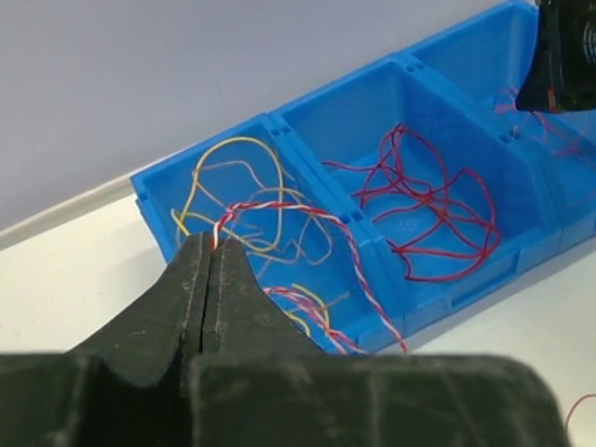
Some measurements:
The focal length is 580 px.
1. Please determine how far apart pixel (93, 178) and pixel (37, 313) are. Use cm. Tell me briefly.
About 19.5 cm apart.
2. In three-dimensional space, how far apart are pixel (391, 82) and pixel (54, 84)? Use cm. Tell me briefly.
That's roughly 37.0 cm.
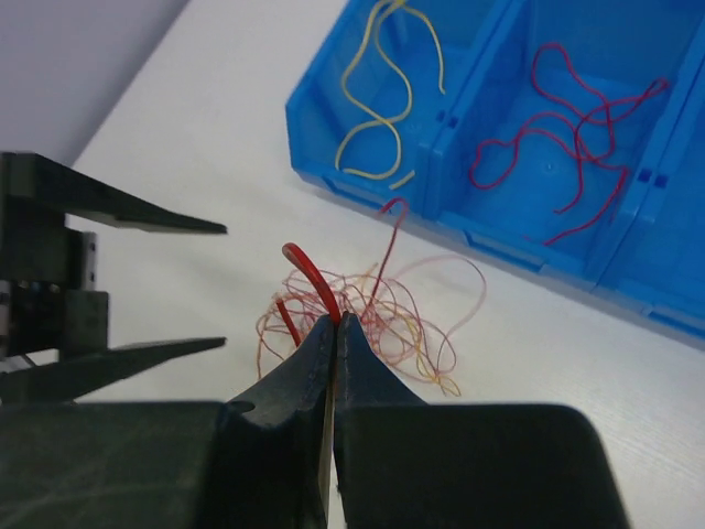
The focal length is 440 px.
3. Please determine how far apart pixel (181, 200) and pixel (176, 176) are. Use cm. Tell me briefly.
About 3.7 cm apart.
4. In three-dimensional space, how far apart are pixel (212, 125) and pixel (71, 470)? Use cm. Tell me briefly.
That's roughly 60.5 cm.
